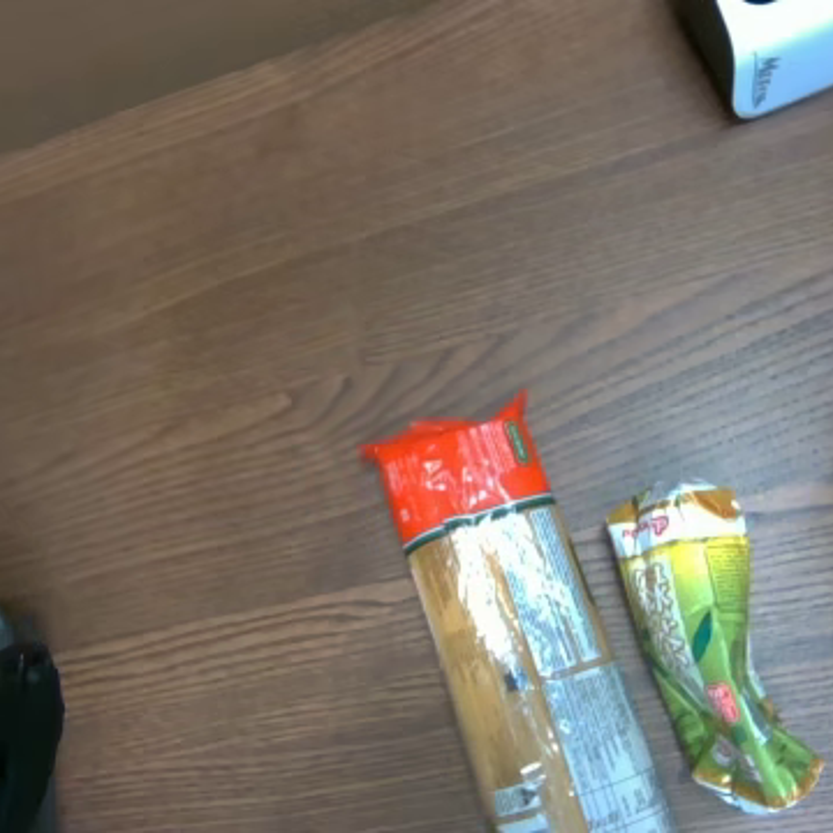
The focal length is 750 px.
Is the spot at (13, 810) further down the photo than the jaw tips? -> Yes
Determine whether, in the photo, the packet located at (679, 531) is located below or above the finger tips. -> Above
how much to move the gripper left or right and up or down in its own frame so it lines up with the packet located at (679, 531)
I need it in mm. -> Right by 104 mm and down by 117 mm
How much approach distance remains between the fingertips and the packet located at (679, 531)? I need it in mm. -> About 205 mm
